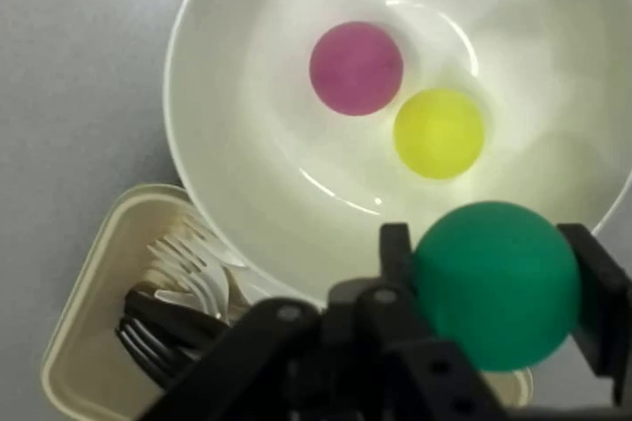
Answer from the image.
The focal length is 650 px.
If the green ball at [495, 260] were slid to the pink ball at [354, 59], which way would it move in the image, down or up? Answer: up
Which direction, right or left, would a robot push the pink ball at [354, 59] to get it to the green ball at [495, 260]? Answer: right
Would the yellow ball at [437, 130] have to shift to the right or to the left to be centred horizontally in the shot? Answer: left
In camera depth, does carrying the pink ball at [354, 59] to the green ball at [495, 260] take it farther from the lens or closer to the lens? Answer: closer
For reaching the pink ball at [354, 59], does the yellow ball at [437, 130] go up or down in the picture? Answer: up
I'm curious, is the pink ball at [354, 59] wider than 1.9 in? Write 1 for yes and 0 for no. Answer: 0
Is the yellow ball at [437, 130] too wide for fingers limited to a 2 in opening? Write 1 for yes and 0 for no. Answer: 0
